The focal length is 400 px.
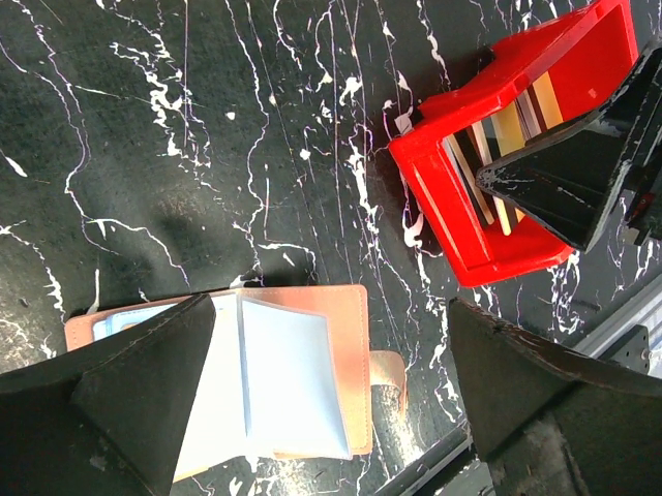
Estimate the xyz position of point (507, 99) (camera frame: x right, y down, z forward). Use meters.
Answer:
(0.097, -0.085, 0.223)

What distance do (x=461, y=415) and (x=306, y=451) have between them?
0.592 feet

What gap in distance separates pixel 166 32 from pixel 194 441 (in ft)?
0.71

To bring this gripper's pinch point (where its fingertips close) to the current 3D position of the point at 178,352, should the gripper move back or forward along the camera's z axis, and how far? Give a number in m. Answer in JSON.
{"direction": "back", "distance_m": 0.033}

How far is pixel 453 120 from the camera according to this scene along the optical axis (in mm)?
233

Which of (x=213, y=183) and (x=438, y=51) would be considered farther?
(x=438, y=51)

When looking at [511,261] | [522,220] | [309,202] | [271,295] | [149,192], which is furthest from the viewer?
[522,220]

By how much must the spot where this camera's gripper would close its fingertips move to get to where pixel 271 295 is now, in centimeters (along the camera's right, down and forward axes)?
(-3.2, 0.5, 7.7)

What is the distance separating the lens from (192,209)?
217mm

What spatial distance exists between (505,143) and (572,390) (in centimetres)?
24.4

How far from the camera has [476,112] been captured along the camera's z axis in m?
0.23

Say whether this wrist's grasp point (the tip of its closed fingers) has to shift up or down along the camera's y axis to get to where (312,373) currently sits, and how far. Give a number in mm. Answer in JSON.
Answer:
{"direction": "down", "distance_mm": 41}

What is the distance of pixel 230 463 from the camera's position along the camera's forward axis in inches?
9.67

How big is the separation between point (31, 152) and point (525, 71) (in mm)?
255

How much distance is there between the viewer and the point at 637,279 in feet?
1.58

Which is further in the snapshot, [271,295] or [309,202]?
[309,202]

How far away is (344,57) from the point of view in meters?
0.25

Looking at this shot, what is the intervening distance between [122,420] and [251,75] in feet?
0.63

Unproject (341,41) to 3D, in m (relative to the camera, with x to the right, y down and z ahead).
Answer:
(0.006, -0.130, 0.248)

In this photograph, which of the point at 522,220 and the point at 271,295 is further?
the point at 522,220

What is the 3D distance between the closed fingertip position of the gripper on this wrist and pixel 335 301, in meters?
0.07

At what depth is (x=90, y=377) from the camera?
0.07 m

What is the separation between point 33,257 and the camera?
18.4cm

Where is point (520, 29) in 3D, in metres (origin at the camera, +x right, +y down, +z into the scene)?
(0.154, -0.182, 0.326)

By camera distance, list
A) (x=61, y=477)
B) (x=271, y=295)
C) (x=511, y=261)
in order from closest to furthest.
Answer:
(x=61, y=477), (x=271, y=295), (x=511, y=261)

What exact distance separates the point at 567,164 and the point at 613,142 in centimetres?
2.4

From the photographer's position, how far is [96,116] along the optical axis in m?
0.19
